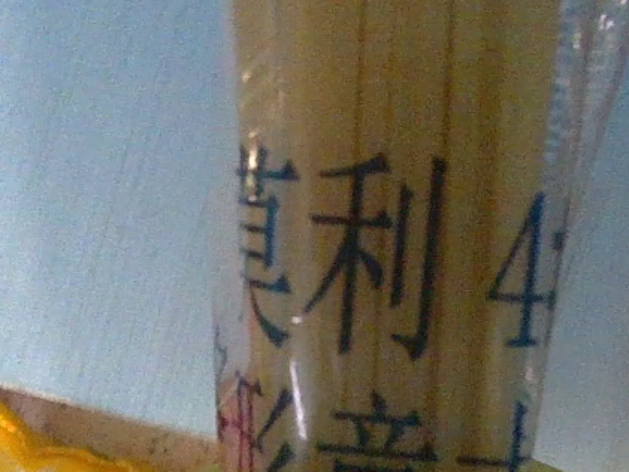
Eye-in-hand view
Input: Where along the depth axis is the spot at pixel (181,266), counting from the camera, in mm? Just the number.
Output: 135
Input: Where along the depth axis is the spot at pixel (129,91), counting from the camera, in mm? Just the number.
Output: 141
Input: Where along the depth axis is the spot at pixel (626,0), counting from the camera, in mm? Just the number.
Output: 130
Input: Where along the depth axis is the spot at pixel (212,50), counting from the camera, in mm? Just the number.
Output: 140
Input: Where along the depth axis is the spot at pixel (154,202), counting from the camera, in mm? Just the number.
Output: 138
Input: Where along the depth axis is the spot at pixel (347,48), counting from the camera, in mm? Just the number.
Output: 51
